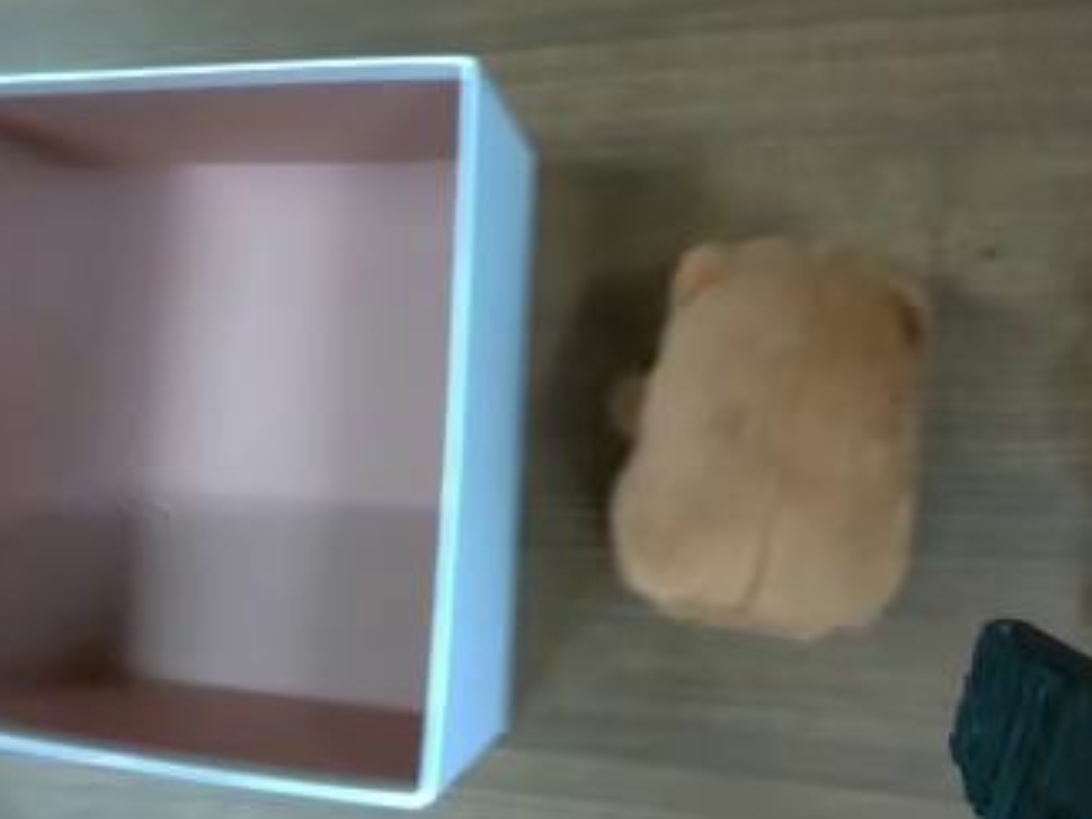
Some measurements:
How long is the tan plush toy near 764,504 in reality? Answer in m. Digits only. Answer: 0.105
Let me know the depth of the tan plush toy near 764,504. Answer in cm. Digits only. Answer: 27.0
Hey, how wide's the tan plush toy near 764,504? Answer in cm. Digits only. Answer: 7.4
